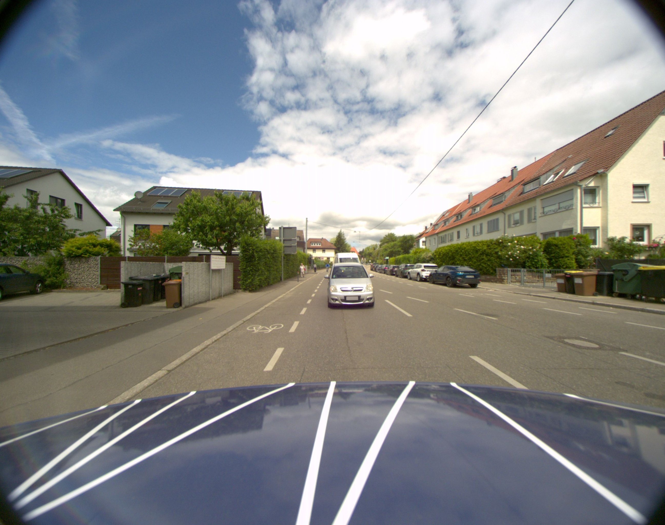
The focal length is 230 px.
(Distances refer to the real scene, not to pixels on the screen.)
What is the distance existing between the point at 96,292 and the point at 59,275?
2365 millimetres

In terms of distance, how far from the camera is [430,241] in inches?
2019

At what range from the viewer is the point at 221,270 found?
10.5 metres

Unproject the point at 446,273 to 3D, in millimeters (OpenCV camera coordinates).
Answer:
(7773, 576, 16186)

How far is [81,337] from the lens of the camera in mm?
5320

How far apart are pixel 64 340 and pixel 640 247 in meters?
28.5

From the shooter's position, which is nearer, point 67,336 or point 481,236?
point 67,336

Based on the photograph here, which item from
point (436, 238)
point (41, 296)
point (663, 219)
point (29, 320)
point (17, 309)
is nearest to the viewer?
point (29, 320)

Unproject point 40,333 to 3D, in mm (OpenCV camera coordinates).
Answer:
(-7103, 1650, 5653)

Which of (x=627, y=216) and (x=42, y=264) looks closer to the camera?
(x=42, y=264)

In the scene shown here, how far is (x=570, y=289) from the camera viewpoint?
11082 millimetres

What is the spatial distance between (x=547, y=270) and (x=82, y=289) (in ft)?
91.7

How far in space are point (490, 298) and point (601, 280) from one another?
14.3 ft

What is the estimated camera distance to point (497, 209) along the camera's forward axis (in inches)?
1102

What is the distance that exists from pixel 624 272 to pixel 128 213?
34819 mm

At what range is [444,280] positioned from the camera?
1643 cm

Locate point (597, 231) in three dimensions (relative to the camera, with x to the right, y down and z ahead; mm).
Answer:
(19033, -2435, 16866)

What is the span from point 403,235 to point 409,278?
29273 millimetres

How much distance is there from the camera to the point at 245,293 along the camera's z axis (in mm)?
12360

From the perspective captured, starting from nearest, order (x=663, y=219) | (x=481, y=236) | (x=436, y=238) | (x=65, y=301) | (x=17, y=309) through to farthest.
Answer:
(x=17, y=309), (x=65, y=301), (x=663, y=219), (x=481, y=236), (x=436, y=238)

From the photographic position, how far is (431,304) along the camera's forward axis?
373 inches

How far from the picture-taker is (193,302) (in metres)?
8.80

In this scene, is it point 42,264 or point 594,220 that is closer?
point 42,264
